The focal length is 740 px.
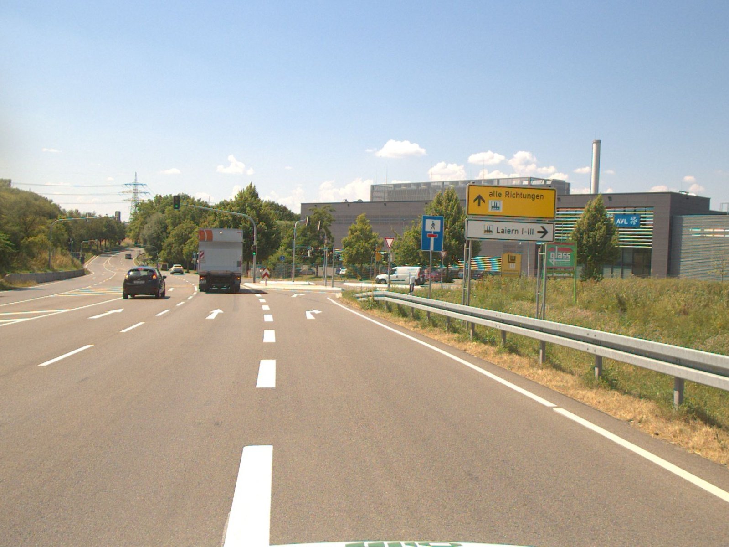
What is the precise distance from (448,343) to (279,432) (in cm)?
897

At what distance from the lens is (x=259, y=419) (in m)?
7.50

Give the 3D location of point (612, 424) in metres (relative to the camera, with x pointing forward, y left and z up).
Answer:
(7.51, -2.52, -1.46)

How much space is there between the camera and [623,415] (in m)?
7.87

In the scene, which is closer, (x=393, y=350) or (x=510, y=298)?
(x=393, y=350)

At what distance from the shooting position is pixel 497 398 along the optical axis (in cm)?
887

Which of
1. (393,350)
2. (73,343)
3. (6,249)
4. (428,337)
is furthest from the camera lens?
(6,249)

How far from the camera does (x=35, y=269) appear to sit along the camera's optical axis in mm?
67400

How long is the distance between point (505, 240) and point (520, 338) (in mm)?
4453

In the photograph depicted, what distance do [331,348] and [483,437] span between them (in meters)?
7.72

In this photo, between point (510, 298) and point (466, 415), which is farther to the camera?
point (510, 298)

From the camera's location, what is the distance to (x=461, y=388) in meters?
9.57

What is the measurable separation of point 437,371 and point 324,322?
9814 millimetres

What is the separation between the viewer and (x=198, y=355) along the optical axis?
13.0 m

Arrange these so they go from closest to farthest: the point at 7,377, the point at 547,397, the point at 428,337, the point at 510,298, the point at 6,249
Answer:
the point at 547,397, the point at 7,377, the point at 428,337, the point at 510,298, the point at 6,249

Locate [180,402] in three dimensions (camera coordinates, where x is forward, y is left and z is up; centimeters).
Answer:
(852, 213, -142)

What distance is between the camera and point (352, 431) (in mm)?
6979

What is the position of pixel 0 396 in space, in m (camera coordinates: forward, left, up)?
(8.73, 4.32, -1.39)

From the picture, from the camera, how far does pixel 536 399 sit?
8783 millimetres

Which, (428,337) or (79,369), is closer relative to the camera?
(79,369)

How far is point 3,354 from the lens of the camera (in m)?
13.1

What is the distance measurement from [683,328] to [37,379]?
19.7 m

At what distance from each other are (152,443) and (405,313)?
17.2m
